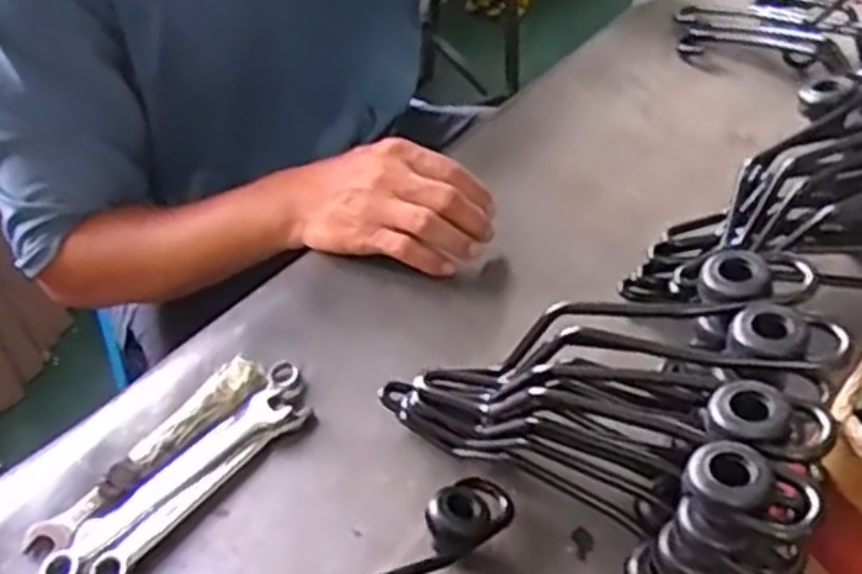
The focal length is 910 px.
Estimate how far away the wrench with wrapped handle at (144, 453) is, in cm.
52.7
